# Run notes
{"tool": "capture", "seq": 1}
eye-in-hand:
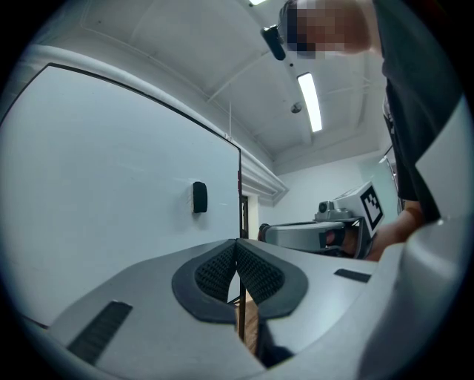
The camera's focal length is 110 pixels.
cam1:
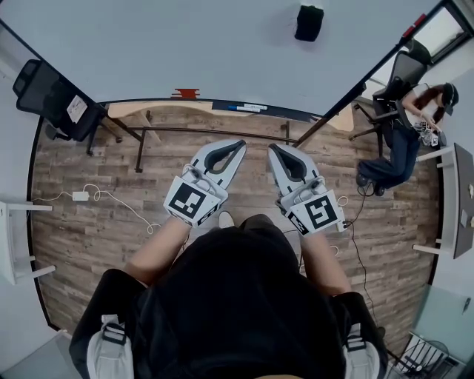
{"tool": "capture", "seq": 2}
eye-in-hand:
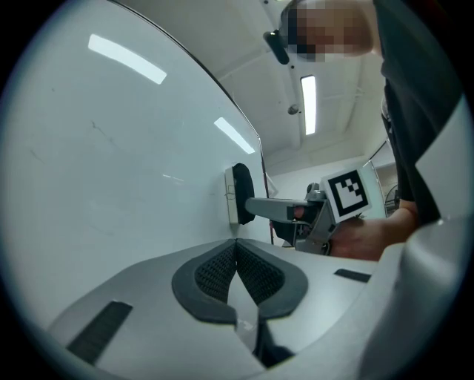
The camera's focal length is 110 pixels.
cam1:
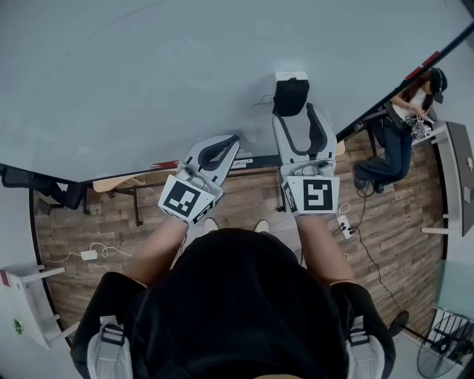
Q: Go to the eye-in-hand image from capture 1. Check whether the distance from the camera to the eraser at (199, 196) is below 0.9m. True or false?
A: true
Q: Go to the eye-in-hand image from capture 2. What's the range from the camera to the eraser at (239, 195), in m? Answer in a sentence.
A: The range from the camera to the eraser at (239, 195) is 0.20m.
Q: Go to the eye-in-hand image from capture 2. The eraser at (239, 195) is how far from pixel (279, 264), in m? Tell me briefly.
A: Straight-line distance, pixel (279, 264) to the eraser at (239, 195): 0.15m.
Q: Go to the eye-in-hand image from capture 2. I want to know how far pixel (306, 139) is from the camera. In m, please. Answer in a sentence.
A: The camera's distance to pixel (306, 139) comes out to 3.07m.
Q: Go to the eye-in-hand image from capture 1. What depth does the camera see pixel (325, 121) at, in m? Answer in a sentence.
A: Looking through the camera, pixel (325, 121) is about 2.25m away.
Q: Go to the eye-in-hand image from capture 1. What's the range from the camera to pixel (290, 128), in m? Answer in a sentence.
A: Pixel (290, 128) has a depth from the camera of 2.52m.
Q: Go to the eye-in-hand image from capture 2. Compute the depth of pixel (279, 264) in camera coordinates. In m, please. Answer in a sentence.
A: Pixel (279, 264) lies at roughly 0.06m from the camera.
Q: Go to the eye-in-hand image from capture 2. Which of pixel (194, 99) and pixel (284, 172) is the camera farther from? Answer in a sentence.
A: Depth comparison of pixel (194, 99) and pixel (284, 172): the farther is pixel (284, 172).
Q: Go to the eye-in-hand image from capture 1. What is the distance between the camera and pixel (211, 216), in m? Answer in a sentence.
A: Pixel (211, 216) is at a depth of 0.48m.
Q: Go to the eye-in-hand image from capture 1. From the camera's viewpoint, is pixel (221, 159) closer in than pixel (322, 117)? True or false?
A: true
